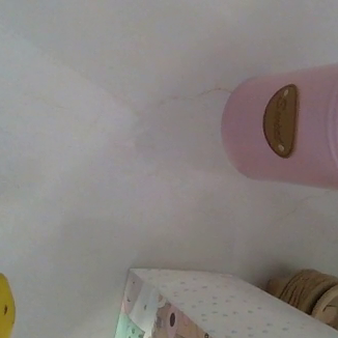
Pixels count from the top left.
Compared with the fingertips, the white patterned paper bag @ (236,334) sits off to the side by 1.0 inches to the right.
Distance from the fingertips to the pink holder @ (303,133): 8.9 inches.
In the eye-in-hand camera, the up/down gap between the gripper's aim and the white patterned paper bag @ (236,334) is 5.1 inches down.
